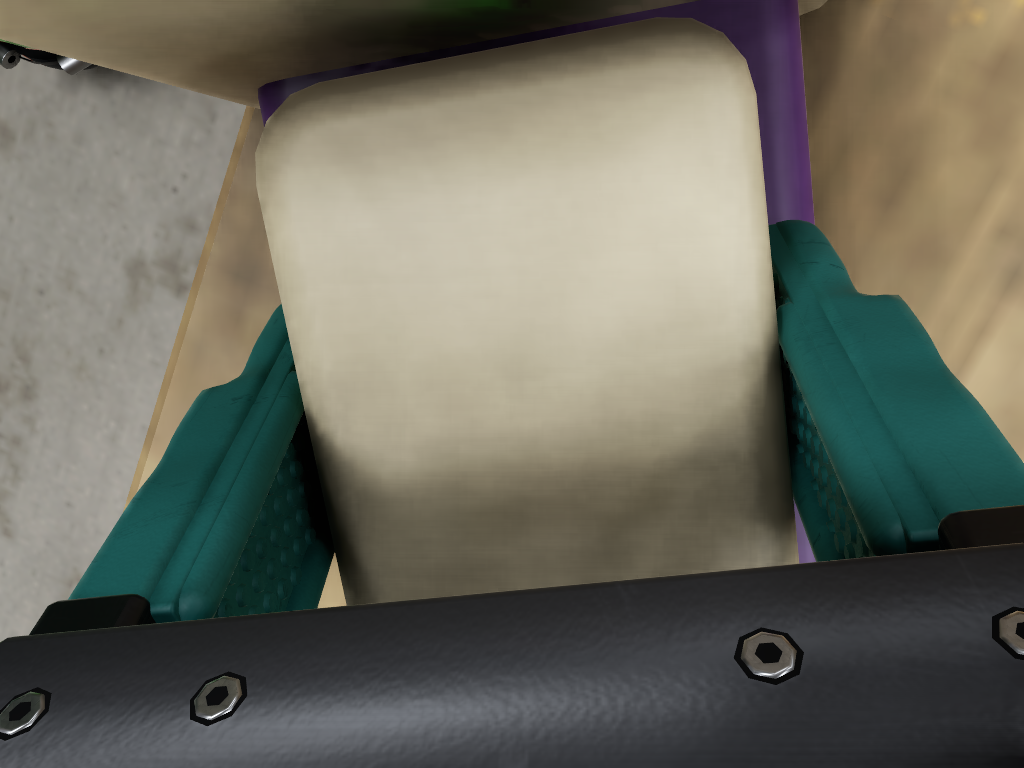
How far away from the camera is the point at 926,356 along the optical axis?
0.328 ft

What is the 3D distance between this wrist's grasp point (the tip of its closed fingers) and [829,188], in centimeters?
8.6

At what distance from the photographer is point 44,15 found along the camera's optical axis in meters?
0.102

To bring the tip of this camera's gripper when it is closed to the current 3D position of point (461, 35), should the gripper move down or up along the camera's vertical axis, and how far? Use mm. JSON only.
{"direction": "up", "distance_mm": 52}

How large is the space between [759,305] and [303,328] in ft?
0.211

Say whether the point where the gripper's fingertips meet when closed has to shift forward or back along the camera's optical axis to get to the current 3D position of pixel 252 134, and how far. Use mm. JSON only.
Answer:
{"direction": "forward", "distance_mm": 50}

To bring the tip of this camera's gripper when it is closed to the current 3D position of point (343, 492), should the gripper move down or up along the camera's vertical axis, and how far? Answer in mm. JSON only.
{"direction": "down", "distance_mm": 28}

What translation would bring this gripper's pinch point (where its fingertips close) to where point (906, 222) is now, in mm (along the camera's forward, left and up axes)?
(37, -87, 27)

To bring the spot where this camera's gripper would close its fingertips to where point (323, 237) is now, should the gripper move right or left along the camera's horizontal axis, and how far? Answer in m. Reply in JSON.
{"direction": "left", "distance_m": 0.033}

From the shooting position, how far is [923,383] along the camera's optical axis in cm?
9.6

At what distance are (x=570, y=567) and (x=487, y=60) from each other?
7.2 cm

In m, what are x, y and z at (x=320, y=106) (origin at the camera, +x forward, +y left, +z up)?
(0.110, 0.026, 0.038)

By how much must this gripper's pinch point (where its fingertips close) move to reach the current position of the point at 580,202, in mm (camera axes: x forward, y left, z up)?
(-45, -3, 13)

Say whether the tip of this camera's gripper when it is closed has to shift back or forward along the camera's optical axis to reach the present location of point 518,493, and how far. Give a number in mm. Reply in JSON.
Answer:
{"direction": "back", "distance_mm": 35}

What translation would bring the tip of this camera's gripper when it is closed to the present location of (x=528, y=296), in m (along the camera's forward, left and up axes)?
(-0.041, 0.004, 0.001)

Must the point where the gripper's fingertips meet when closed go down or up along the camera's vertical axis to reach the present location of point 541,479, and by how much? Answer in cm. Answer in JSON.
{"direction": "down", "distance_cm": 2.5}

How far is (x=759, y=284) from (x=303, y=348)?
0.214 ft

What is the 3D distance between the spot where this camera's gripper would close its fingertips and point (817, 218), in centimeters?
8.2

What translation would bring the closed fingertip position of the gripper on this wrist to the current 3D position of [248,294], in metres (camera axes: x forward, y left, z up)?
(0.060, 0.076, 0.012)

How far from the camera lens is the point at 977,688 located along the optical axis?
0.177ft
